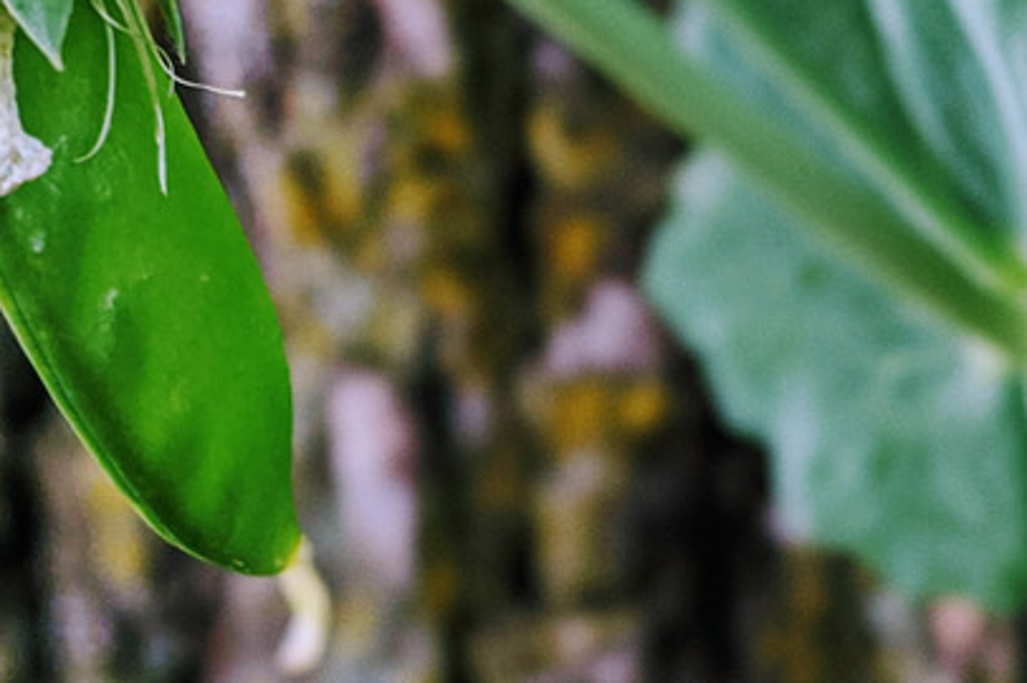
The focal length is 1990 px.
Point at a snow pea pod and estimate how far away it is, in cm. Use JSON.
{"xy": [147, 304], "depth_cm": 11.7}
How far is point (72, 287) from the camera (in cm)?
11.6
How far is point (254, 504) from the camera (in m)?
0.120
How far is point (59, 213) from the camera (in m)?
0.117
